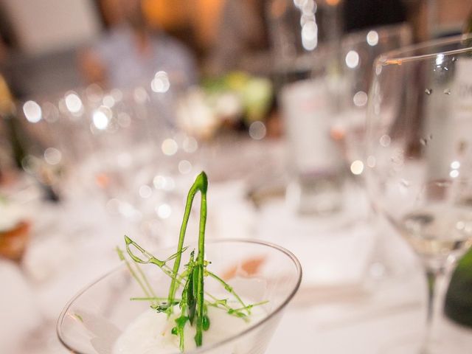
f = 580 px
- true distance the green leaf at (191, 296) to the green stem at (200, 266) (inches): 0.6
- width (the green stem at (200, 266)) (inches): 0.1
- the green stem at (200, 266) camera range (inches): 9.0
